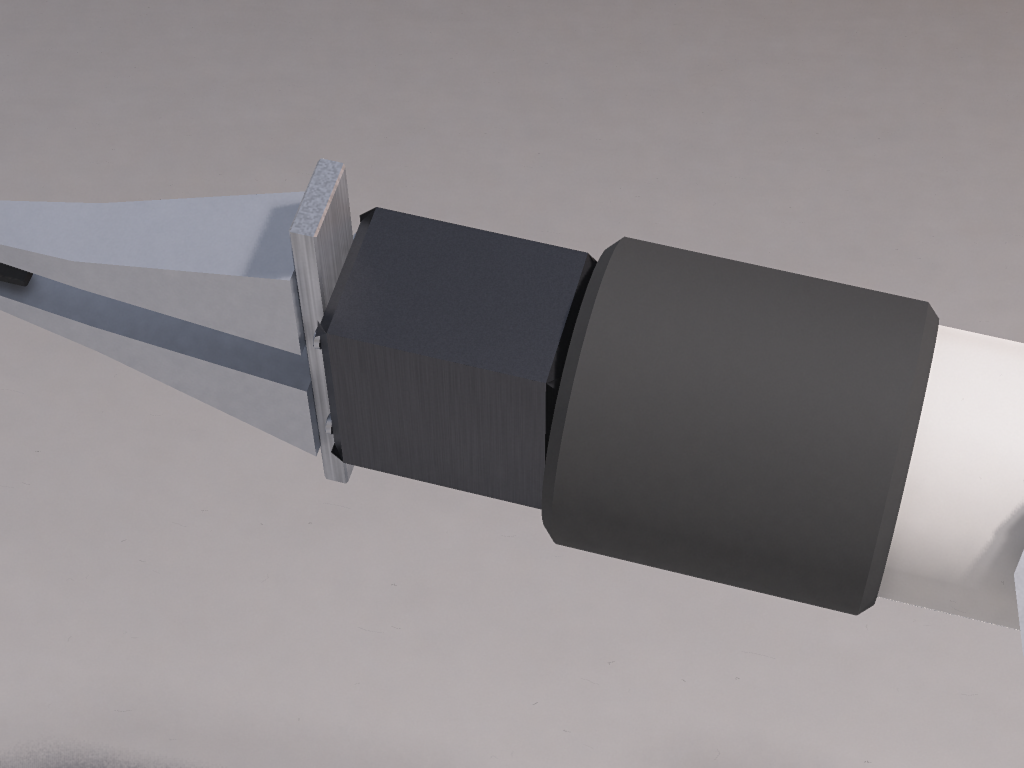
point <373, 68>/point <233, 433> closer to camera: Point <233, 433>
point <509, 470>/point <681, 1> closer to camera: Point <509, 470>
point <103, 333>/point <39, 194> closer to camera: Point <103, 333>
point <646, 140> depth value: 5.5 feet
